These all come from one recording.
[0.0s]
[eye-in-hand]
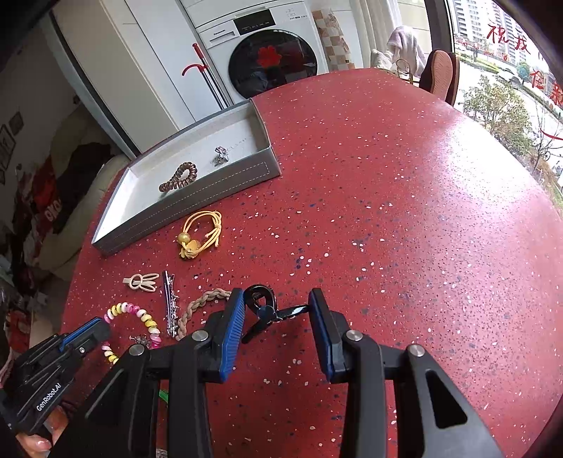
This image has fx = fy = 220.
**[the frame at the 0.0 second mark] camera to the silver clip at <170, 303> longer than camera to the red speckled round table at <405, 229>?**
Yes

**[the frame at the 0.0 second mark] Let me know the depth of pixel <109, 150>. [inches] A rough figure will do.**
40 inches

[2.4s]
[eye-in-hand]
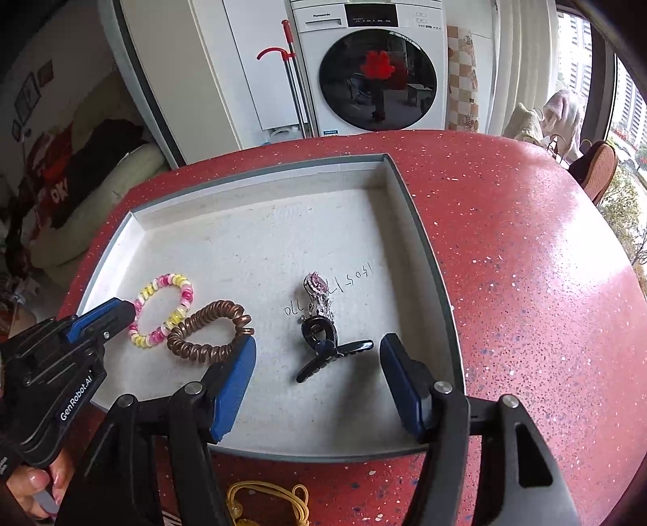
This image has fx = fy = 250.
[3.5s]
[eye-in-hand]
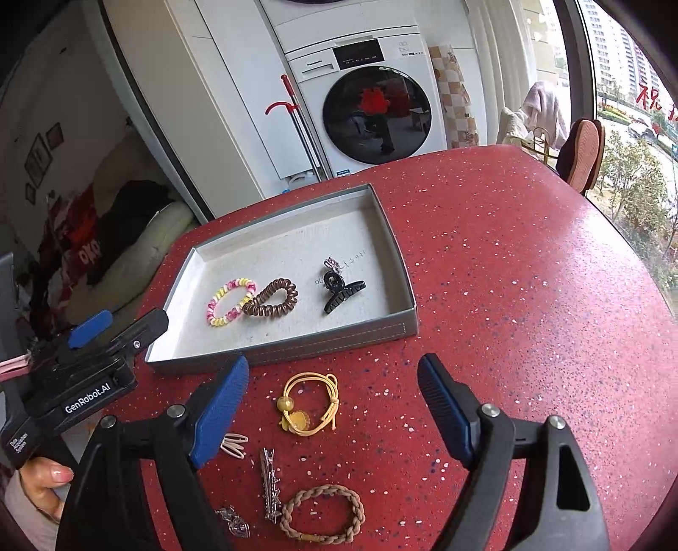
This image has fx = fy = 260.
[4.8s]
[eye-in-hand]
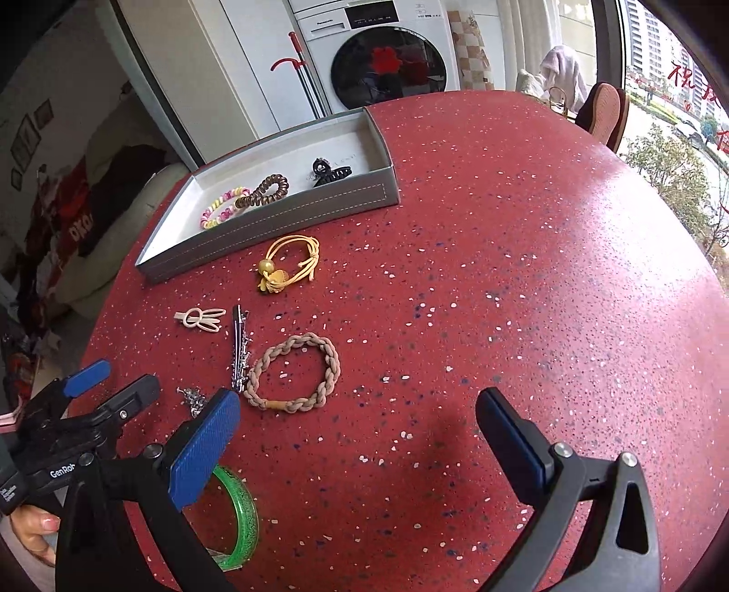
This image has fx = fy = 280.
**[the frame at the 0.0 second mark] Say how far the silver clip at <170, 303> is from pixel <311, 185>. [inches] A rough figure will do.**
7 inches

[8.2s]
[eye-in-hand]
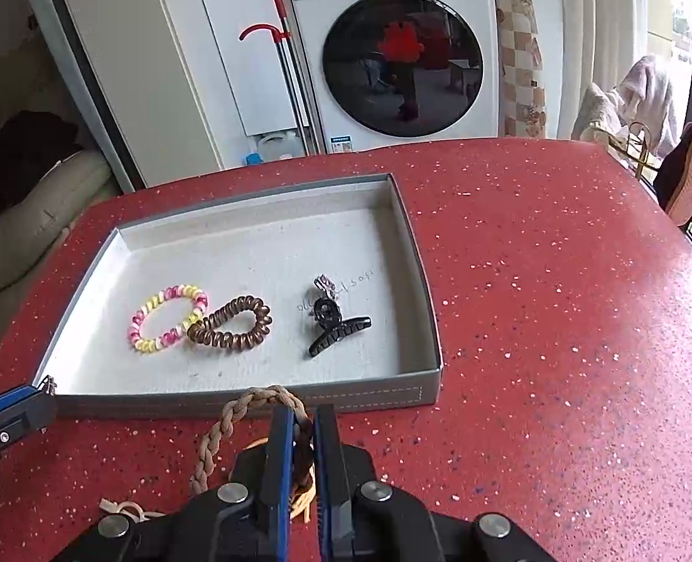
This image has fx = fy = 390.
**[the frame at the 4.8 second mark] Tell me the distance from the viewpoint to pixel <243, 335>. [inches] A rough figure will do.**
7 inches

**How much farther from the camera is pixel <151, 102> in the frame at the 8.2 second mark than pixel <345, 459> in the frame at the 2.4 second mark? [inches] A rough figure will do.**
30 inches

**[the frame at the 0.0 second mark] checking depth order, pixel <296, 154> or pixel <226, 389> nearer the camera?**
Pixel <226, 389>

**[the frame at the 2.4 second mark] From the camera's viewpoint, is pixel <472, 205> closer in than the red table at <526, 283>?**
No

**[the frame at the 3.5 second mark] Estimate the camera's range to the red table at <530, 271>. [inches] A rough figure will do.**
8 inches

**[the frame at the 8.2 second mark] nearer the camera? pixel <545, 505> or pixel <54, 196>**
Pixel <545, 505>

